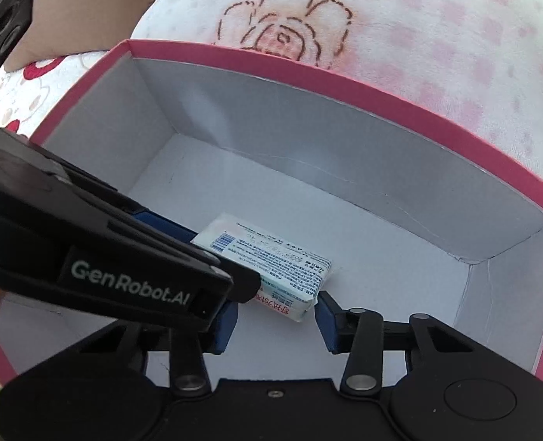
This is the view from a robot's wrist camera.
Identify the one closer to the camera: the surface at column 253, row 11 or the surface at column 350, row 2.
A) the surface at column 253, row 11
B) the surface at column 350, row 2
B) the surface at column 350, row 2
please estimate depth for the surface at column 500, row 218
A) 199 mm
B) 577 mm
C) 117 mm
D) 339 mm
C) 117 mm
Is the surface at column 224, row 91 nearer to the point the photo was taken from than the surface at column 104, row 439?
A) Yes
B) No
B) No
Depth reading at the surface at column 422, row 318?
A) 42 mm
B) 85 mm
C) 11 mm
D) 21 mm
B) 85 mm
